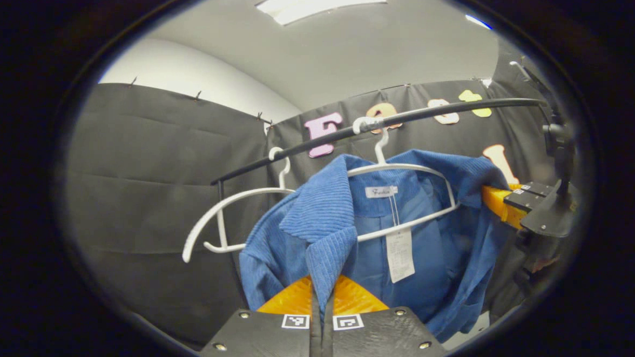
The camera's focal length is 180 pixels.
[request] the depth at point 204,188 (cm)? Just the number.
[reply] 85.5
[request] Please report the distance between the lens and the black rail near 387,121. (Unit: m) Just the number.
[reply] 0.248
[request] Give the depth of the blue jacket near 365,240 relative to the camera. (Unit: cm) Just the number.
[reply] 22.4
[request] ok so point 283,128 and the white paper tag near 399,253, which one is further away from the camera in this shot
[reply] point 283,128
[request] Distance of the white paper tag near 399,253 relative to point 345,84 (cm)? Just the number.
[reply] 271.1
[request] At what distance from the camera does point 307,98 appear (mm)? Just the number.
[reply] 2631
